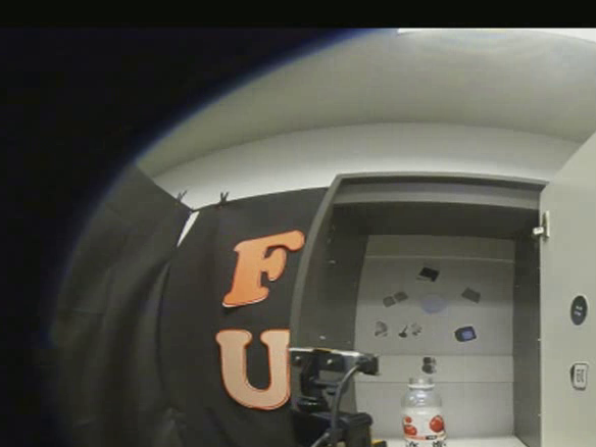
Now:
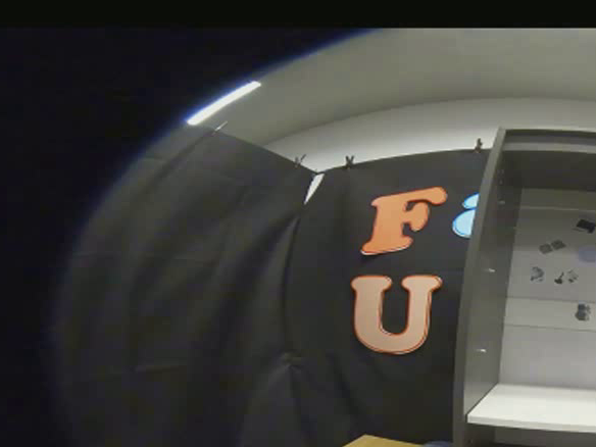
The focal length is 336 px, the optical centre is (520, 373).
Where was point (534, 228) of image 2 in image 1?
[377, 279]
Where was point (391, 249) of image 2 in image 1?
[249, 301]
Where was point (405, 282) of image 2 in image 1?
[264, 336]
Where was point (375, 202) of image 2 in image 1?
[237, 247]
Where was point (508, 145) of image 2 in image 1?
[340, 197]
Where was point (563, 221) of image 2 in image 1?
[406, 271]
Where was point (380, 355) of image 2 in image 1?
[251, 411]
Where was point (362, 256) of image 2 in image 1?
[224, 308]
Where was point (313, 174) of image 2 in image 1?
[190, 212]
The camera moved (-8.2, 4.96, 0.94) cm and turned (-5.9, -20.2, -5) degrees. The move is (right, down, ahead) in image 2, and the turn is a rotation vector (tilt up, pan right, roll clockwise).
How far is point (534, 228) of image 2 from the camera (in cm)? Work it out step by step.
Same point in image 1: (377, 279)
Lens distortion: too large to triangulate
Depth ≈ 74.4 cm
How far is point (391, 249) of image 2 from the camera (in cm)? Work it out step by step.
Same point in image 1: (249, 301)
Lens distortion: too large to triangulate
Depth ≈ 96.8 cm
